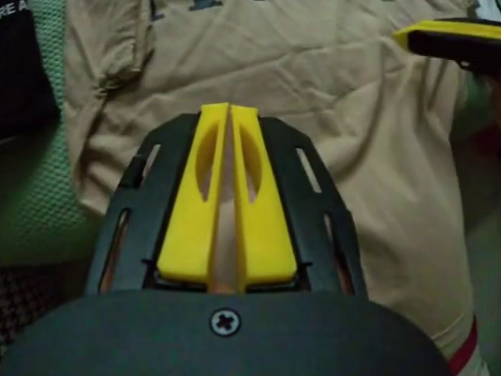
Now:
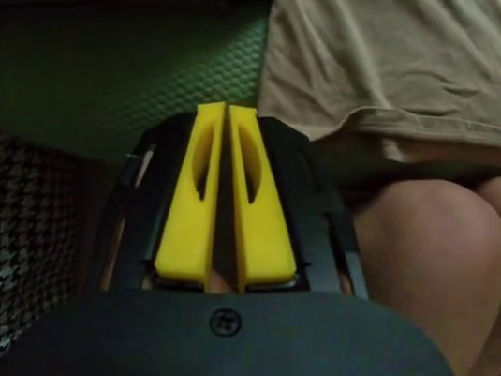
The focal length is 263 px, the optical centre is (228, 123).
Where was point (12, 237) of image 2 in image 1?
[4, 334]
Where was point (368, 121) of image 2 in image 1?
hidden
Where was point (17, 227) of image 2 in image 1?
[5, 325]
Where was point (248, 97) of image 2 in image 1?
[66, 202]
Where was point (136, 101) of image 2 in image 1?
[8, 226]
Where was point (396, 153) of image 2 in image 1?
hidden
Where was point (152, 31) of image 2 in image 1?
out of view
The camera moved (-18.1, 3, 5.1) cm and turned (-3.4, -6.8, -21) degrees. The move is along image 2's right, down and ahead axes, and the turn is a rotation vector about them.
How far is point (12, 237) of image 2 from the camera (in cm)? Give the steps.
Same point in image 1: (4, 334)
Lens distortion: too large to triangulate
Depth by eye ≈ 37.2 cm
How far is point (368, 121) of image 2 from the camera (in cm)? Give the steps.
Same point in image 1: hidden, so can't triangulate
Depth by eye ≈ 22.1 cm
